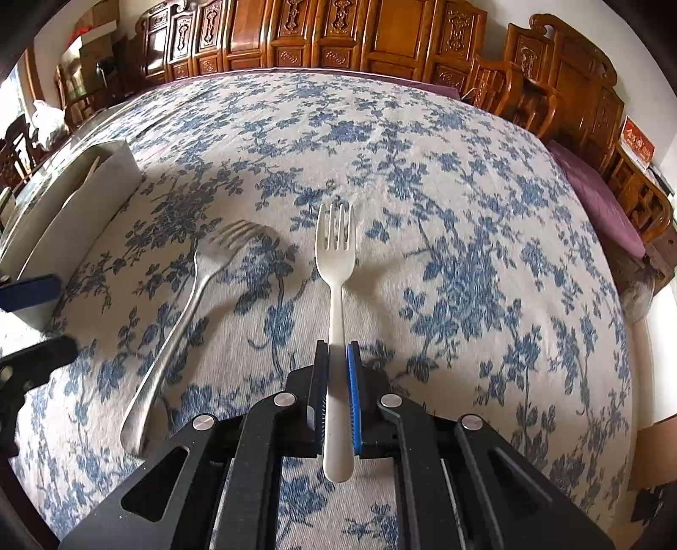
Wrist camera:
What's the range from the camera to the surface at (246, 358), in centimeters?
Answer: 12.9 centimeters, roughly.
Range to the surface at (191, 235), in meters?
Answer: 0.170 meters from the camera.
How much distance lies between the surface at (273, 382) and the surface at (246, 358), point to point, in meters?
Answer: They're about 0.020 meters apart.
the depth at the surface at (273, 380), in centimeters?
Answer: It's about 12.4 centimeters away.
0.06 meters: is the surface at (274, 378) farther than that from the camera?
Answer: yes
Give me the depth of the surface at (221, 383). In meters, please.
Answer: I'd say 0.120 meters.
